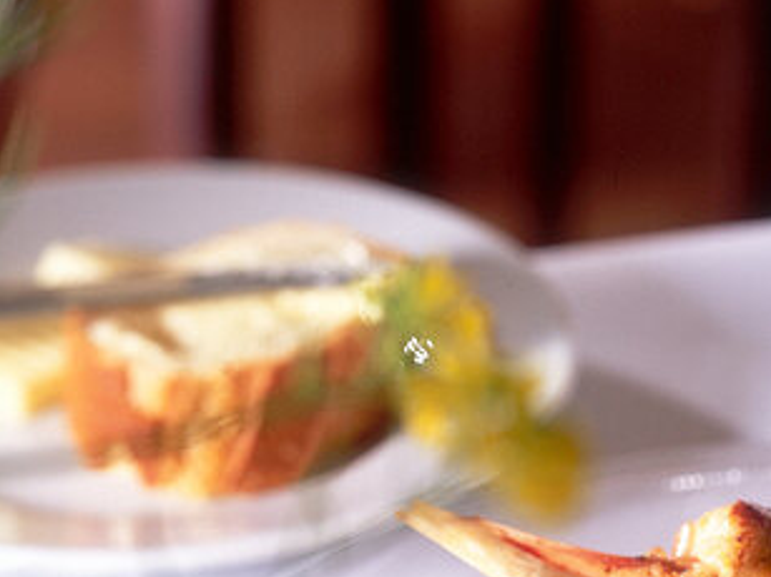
1. the bread slice on plate @ 229,367, width
Report lengths in centimetres.
6.7
2. Estimate the camera's range to the bread slice on plate @ 229,367. Report lengths in centimetres.
89.9
